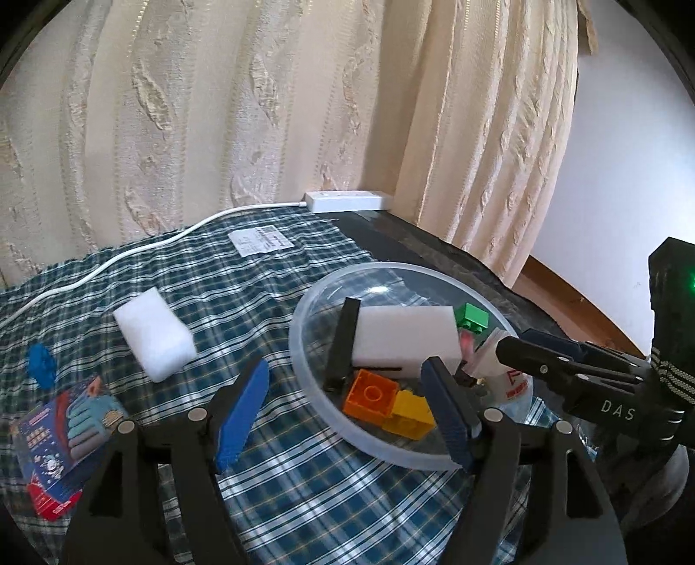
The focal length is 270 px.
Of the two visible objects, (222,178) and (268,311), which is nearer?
(268,311)

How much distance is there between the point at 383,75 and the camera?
1.250 ft

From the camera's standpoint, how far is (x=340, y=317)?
0.231 meters

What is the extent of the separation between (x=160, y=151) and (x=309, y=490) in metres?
0.417

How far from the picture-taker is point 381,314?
0.229 meters

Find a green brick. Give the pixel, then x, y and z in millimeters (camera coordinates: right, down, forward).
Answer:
[471,317], at (130, 27, 249)

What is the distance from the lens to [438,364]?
4.00 inches

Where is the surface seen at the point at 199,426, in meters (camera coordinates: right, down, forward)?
(-0.043, 0.041, 0.064)

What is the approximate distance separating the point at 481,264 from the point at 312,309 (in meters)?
0.321

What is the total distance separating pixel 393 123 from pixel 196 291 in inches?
17.99

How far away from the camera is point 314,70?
311 mm

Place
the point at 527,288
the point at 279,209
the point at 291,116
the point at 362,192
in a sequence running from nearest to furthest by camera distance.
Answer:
the point at 291,116 < the point at 279,209 < the point at 362,192 < the point at 527,288

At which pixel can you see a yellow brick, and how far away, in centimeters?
(411, 412), 16.1 centimeters

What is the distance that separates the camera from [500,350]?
0.147 m

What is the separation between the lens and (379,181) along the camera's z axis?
0.539 metres

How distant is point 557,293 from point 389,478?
2642mm

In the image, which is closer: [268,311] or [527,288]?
[268,311]

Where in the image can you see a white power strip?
(347, 200)

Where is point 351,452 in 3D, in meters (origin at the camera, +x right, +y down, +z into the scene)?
(0.006, 0.113, 0.162)

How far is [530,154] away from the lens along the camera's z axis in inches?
26.36

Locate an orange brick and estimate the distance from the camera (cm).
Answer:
[369,393], 18.3 cm

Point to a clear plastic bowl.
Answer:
(300, 360)

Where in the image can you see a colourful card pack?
(60,439)
